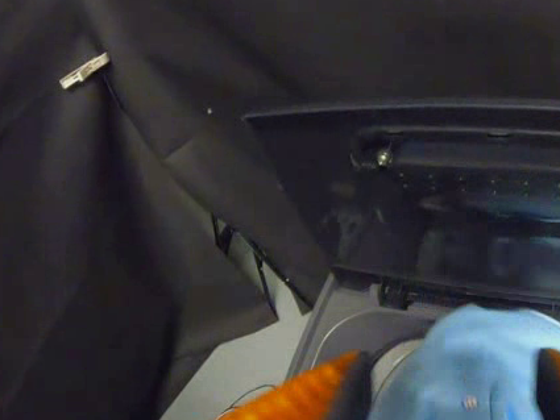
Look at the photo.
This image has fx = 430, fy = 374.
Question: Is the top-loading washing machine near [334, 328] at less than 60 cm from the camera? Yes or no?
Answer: Yes

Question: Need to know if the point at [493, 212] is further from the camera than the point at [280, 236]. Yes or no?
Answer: No

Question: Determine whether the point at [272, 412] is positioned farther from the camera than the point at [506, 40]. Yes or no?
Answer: No

